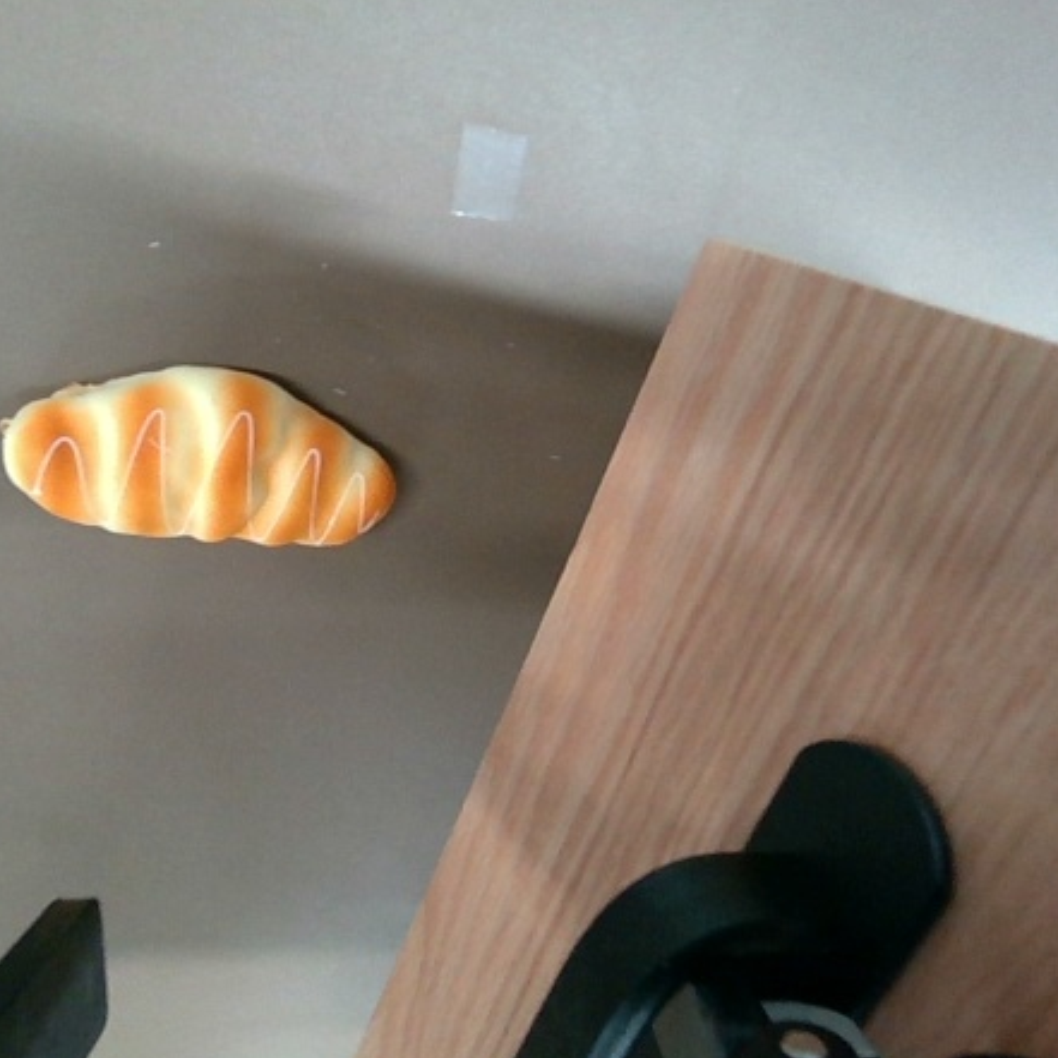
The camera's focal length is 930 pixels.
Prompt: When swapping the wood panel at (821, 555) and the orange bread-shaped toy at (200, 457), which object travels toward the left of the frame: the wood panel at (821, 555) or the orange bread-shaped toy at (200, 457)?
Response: the wood panel

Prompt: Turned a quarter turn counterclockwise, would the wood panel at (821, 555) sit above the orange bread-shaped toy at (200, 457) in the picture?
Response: yes

